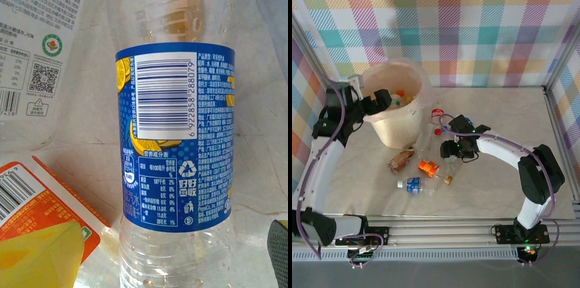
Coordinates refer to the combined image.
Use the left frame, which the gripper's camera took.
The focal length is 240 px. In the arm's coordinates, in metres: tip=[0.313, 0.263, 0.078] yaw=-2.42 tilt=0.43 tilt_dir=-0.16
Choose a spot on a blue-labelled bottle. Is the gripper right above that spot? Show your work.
Blue-labelled bottle: at (174, 138)
Where the gripper would land: (179, 226)
Gap right in the picture: about -0.002 m
Gap up in the picture: about 0.037 m
Picture right, in the arm's axes = (cos(yaw), sin(yaw)) = (cos(-2.42), sin(-2.42)) = (-0.751, -0.661)
Picture up, in the arm's axes = (-sin(yaw), cos(yaw)) = (0.661, -0.751)
Move = gap right * picture right + gap up * picture up = -0.002 * (-0.751, -0.661) + 0.037 * (0.661, -0.751) = (0.026, -0.026) m
New position = tip + move = (0.313, 0.263) + (0.026, -0.026) = (0.339, 0.237) m
Length of the move = sqrt(0.026^2 + (-0.026)^2) = 0.037 m
Lined up (within 0.02 m)? 0.037 >= 0.02, so no
